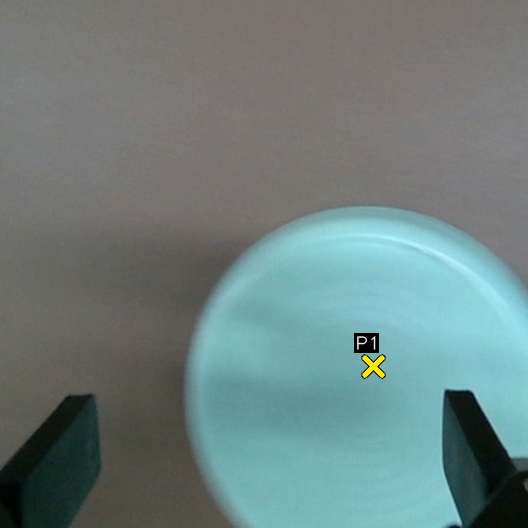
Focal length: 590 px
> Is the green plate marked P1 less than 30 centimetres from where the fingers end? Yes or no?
Yes.
